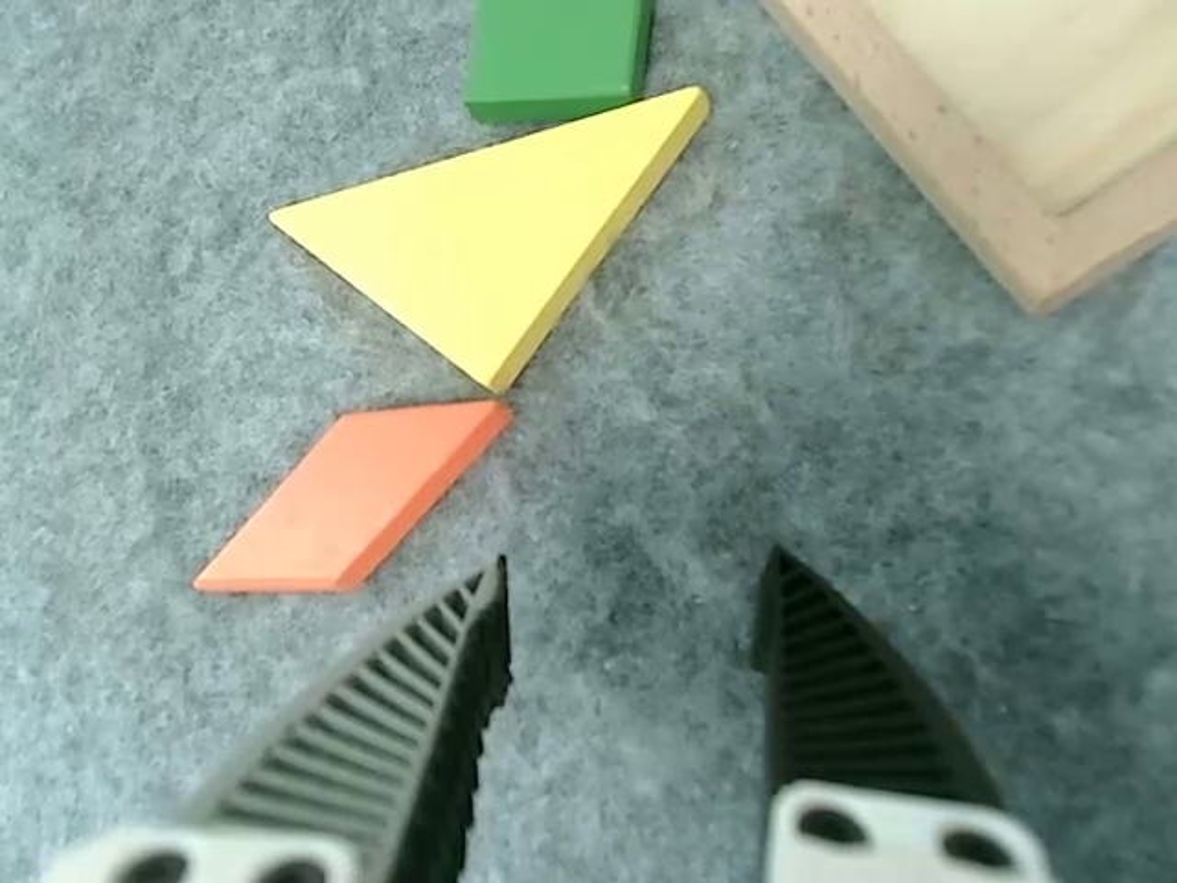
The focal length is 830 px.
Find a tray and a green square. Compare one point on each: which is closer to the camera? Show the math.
Tray: pixel (966, 159), depth ~ 14.2 cm
Green square: pixel (558, 56), depth ~ 16.4 cm
Compare the depths: 14.2 < 16.4
Closer to the camera: tray
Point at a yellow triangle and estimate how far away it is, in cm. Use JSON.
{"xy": [495, 241], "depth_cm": 16.2}
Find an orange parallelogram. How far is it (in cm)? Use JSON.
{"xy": [350, 495], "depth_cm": 16.4}
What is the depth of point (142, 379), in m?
0.197
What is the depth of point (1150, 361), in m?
0.131
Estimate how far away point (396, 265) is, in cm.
16.8
